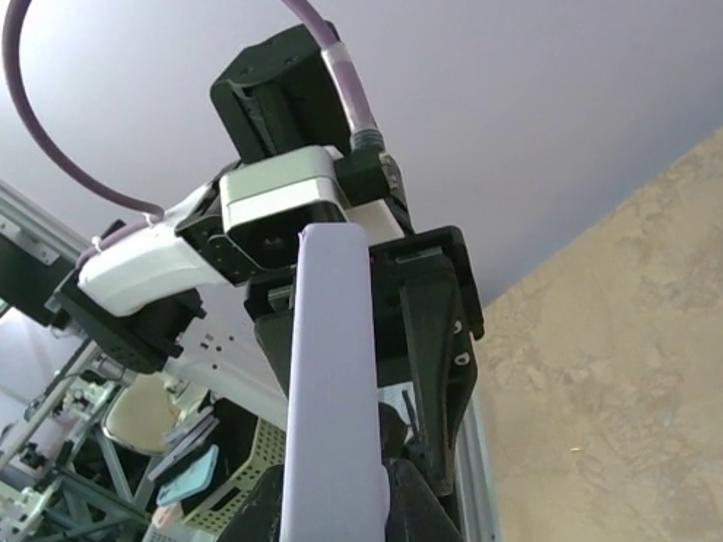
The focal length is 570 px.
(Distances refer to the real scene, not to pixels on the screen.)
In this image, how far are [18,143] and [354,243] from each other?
866 millimetres

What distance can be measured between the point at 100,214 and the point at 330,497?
0.875 meters

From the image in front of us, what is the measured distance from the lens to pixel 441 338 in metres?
0.216

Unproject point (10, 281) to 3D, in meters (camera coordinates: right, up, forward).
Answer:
(-0.527, -0.015, 0.832)

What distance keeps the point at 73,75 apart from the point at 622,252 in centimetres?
72.0

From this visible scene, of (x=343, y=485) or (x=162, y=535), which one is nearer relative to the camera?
(x=343, y=485)

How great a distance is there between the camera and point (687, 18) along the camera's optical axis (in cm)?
67.6

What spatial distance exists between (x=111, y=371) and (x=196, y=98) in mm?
520

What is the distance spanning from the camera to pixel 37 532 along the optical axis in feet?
9.835

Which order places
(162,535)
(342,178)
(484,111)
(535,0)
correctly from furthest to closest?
(162,535)
(484,111)
(535,0)
(342,178)

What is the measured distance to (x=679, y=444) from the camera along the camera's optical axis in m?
0.467

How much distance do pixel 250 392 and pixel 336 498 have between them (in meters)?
0.507

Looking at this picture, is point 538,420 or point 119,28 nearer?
point 538,420

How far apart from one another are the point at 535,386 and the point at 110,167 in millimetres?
637

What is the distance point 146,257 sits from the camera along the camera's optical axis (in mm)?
432

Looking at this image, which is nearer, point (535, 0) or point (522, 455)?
point (522, 455)

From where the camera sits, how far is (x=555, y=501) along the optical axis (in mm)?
522

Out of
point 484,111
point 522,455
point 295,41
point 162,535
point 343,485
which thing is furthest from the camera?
point 162,535

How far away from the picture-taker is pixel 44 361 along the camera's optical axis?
370.6 cm

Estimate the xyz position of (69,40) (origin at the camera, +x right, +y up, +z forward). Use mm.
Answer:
(-368, 291, 712)

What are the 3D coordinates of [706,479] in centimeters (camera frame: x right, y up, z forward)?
(26.0, -15.8, 43.2)

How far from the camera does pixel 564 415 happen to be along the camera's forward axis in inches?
22.93

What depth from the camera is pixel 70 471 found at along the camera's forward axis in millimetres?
3257
